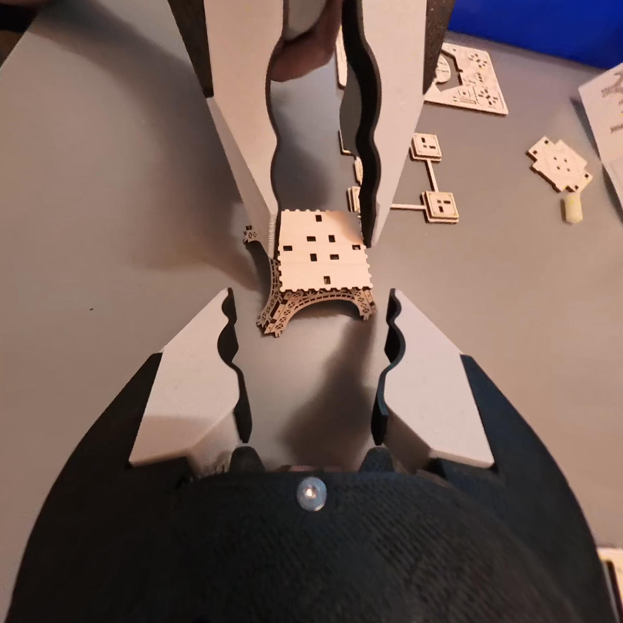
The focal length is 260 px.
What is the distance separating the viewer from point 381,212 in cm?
12.4

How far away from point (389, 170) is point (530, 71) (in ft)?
1.07

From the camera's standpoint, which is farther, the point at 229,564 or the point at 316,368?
the point at 316,368

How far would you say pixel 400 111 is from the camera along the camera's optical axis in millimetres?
106

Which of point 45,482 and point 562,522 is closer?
point 562,522

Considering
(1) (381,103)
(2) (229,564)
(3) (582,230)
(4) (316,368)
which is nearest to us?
(2) (229,564)

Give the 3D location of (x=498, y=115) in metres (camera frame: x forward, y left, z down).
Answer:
(0.249, -0.178, -0.186)

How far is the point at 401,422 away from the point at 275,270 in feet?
0.31

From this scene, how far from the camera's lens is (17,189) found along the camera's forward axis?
15.1 centimetres

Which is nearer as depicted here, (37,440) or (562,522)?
(562,522)

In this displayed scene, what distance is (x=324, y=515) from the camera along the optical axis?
47 mm

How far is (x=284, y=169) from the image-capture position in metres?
0.19

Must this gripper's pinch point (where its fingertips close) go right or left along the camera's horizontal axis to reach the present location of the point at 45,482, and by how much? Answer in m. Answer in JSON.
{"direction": "left", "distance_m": 0.116}

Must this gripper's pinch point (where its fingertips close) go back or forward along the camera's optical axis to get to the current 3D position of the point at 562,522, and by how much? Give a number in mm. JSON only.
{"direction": "back", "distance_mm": 103}

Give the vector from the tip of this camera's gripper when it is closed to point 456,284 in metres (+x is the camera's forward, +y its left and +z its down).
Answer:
(0.029, -0.101, -0.005)

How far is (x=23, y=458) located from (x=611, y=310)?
1.205 feet

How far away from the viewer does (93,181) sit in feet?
0.53

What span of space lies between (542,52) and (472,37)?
0.288 ft

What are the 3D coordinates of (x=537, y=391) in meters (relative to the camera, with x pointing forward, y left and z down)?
(0.166, -0.144, 0.051)

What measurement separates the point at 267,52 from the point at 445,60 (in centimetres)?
27.5

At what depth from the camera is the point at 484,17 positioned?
0.27 metres

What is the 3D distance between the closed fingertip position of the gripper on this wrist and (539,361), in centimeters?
16.0

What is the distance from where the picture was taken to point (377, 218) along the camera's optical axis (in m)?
0.12

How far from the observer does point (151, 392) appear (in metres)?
0.07

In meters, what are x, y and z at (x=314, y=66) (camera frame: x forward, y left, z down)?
(0.140, -0.001, -0.131)

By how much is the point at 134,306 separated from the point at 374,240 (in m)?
0.13

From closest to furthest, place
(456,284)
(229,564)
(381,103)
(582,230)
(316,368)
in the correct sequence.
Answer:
(229,564) < (381,103) < (316,368) < (456,284) < (582,230)
